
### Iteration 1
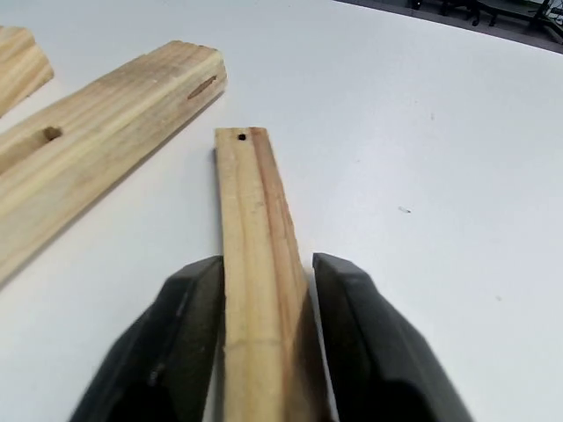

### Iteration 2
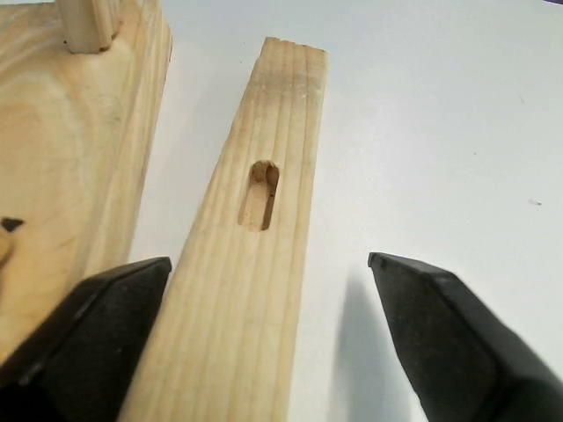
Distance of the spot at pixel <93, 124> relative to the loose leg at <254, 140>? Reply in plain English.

The actual distance between the loose leg at <254, 140> and the spot at pixel <93, 124> is close to 6.2 cm.

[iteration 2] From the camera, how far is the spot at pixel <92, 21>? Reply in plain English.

The spot at pixel <92, 21> lies at roughly 11.4 cm from the camera.

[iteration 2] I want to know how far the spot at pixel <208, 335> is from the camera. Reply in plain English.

The picture puts the spot at pixel <208, 335> at a depth of 6.8 cm.

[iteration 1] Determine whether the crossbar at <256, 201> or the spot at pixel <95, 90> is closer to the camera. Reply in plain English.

The crossbar at <256, 201> and the spot at pixel <95, 90> differ in depth, and the closer of them is the crossbar at <256, 201>.

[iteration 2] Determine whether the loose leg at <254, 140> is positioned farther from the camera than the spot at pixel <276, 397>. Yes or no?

yes

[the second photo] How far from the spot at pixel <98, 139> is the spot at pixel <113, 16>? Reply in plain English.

Between the spot at pixel <113, 16> and the spot at pixel <98, 139>, the distance is 7.3 cm.

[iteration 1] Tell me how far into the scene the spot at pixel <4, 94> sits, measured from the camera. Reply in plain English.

Looking through the camera, the spot at pixel <4, 94> is about 15.2 cm away.

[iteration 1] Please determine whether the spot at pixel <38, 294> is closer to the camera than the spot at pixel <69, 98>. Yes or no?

yes

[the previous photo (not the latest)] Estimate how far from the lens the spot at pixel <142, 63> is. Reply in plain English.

The distance from the camera to the spot at pixel <142, 63> comes out to 15.4 cm.

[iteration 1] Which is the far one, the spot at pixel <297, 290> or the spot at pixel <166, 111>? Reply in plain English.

Comparing how far the spot at pixel <297, 290> and the spot at pixel <166, 111> are from the camera, the farther is the spot at pixel <166, 111>.

